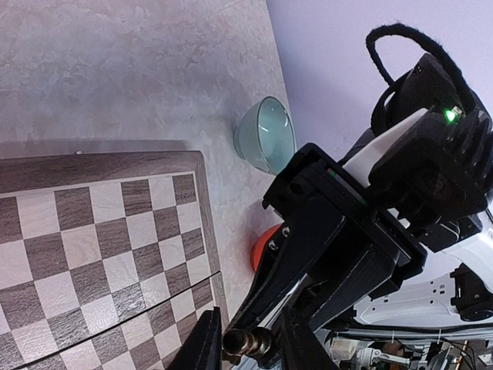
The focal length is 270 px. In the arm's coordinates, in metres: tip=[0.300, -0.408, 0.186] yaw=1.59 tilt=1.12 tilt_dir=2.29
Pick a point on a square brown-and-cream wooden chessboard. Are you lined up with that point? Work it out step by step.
Square brown-and-cream wooden chessboard: at (110, 271)
Going straight down, the gripper lands at: (81, 272)
Gap right in the picture ≈ 0.027 m
Gap up in the picture ≈ 0.000 m
Picture right, in the arm's axes = (cos(yaw), sin(yaw)) = (cos(1.59), sin(1.59)) = (-0.019, 1.000)
Picture up, in the arm's axes = (-sin(yaw), cos(yaw)) = (-1.000, -0.019)
Move = gap right × picture right + gap up × picture up = 0.027 × (-0.019, 1.000) + 0.000 × (-1.000, -0.019) = (-0.001, 0.027) m
New position = tip + move = (0.300, -0.408) + (-0.001, 0.027) = (0.299, -0.381) m
Length of the move = √((-0.001)² + 0.027²) = 0.027 m
Lined up (within 0.02 m)? 0.027 ≥ 0.02, so no
